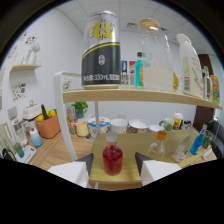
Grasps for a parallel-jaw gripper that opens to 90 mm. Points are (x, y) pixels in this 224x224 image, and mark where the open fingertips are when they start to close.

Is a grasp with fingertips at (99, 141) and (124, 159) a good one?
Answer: Yes

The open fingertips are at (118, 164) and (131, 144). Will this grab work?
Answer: No

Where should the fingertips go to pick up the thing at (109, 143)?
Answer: [[99, 150], [124, 150]]

